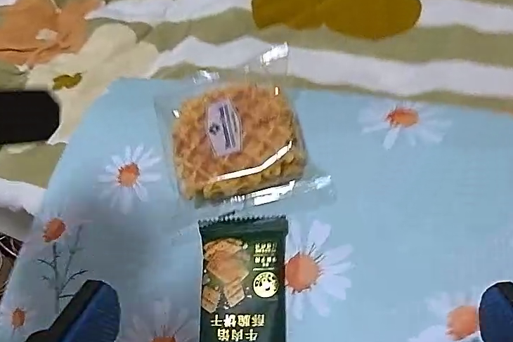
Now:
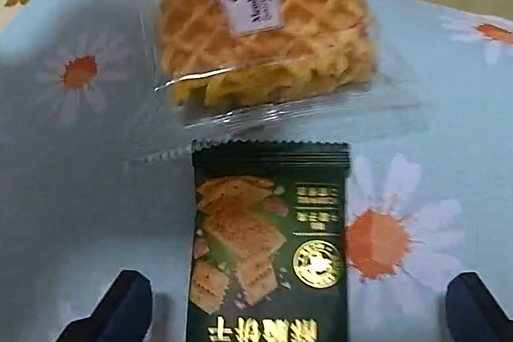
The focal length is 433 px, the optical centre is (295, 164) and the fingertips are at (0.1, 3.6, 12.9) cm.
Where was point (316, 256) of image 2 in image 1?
[264, 280]
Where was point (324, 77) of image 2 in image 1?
[269, 178]
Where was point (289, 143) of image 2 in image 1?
[251, 218]
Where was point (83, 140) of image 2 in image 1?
[137, 220]
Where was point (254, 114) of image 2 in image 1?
[231, 203]
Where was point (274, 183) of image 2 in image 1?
[242, 242]
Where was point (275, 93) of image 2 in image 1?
[241, 190]
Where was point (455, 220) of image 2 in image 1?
[348, 256]
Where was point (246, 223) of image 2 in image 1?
[228, 265]
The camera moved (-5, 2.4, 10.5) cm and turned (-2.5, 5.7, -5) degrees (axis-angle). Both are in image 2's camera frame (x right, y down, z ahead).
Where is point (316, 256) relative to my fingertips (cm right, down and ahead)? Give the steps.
Same point in image 1: (264, 280)
Lens distortion: small
Without the rotation = (264, 280) rotated by (2.5, -5.7, 5) degrees = (212, 256)
Shift in x = 212 - 316 = -104 px
Pixels from centre = 212 - 295 = -83 px
Depth = (focal length · move right - pixels from centre · move ahead) / shift = (433 · (-5) - (-83) · 10.5) / (-104) = (-2165 - (-871.5)) / (-104) = -1293.5 / (-104) = 12.4 cm
Right of the camera = (x - centre x) · depth / focal length = (316 - 295) · 12.4 / 433 = 0.6 cm
Down from the camera = (y - centre y) · depth / focal length = (256 - 164) · 12.4 / 433 = 2.6 cm
Offset = (right, down, depth) - fingertips = (0.6, 2.6, 12.4) - (0.1, 3.6, 12.9) = (0.5, -1.0, -0.5) cm
If I closed now, would that point be between the fingertips? maybe
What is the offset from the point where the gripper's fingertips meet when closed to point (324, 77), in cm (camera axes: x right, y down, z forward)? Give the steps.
Same point in image 1: (269, 178)
Lens distortion: small
Without the rotation = (269, 178) rotated by (2.5, -5.7, 5) degrees = (225, 155)
Shift in x = 225 - 324 = -99 px
Pixels from centre = 225 - 295 = -70 px
Depth = (focal length · move right - pixels from centre · move ahead) / shift = (433 · (-5) - (-70) · 10.5) / (-99) = (-2165 - (-735)) / (-99) = -1430 / (-99) = 14.4 cm
Right of the camera = (x - centre x) · depth / focal length = (324 - 295) · 14.4 / 433 = 1.0 cm
Down from the camera = (y - centre y) · depth / focal length = (77 - 164) · 14.4 / 433 = -2.9 cm
Offset = (right, down, depth) - fingertips = (1.0, -2.9, 14.4) - (0.1, 3.6, 12.9) = (0.9, -6.5, 1.5) cm
If I closed now, would that point be between the fingertips? no
